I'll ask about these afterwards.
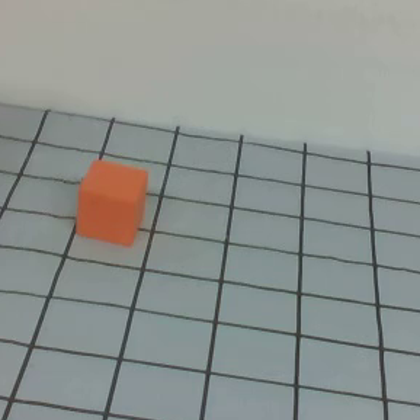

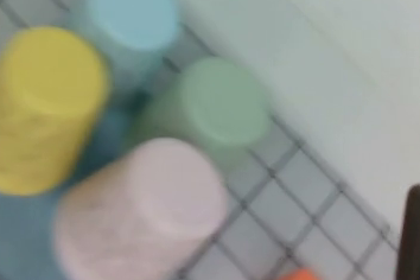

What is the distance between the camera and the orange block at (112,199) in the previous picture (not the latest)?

54.3cm

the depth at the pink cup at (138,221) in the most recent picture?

37.5cm

